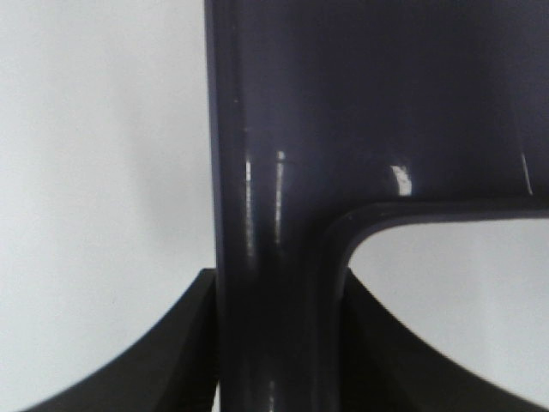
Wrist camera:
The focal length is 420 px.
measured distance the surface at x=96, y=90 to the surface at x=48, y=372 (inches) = 5.3
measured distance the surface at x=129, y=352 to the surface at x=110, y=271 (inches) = 4.6
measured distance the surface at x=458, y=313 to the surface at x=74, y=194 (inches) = 6.4
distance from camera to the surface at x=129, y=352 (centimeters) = 7.8
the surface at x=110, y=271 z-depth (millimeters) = 185
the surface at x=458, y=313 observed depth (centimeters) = 16.7
